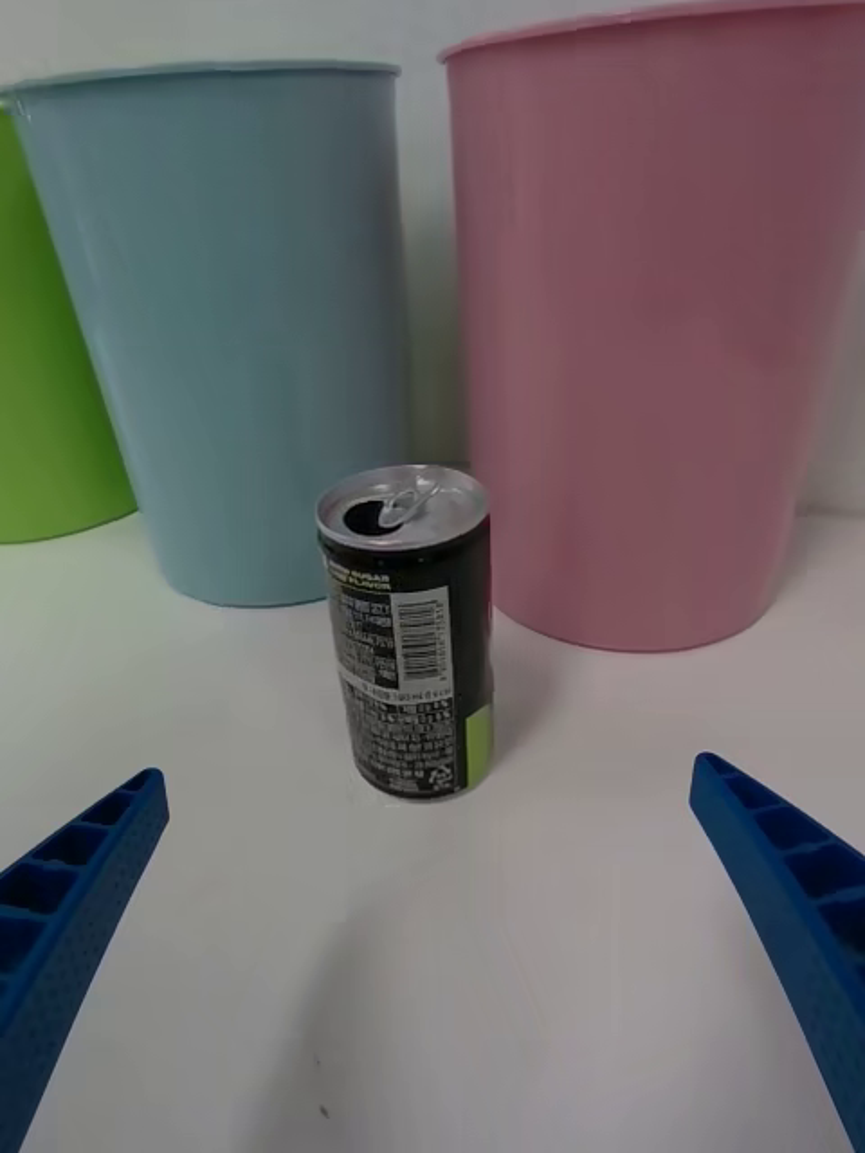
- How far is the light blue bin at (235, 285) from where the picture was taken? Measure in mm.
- 273 mm
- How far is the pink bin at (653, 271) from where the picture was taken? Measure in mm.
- 224 mm
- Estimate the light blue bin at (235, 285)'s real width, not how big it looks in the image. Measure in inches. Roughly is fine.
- 5 in
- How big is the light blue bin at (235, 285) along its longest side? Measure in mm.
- 220 mm
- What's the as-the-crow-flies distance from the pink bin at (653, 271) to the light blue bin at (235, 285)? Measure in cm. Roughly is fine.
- 15 cm
